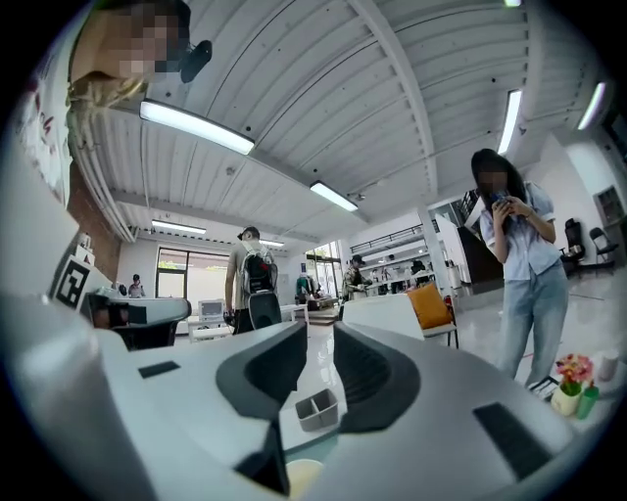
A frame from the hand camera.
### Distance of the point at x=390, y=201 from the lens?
3.38 m

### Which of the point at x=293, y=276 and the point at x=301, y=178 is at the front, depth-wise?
The point at x=301, y=178

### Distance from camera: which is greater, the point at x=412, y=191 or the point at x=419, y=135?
The point at x=412, y=191

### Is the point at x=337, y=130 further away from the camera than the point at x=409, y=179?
No

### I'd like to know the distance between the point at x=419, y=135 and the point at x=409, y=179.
1.11 m

